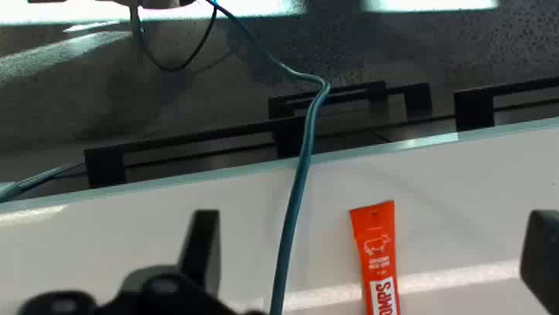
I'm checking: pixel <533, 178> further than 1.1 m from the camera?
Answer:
no
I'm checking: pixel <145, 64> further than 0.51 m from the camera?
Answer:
yes
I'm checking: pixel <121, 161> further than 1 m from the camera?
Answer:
no
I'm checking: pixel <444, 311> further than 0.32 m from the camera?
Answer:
yes
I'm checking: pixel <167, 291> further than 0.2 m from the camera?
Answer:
no
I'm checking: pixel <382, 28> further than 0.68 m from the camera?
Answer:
yes
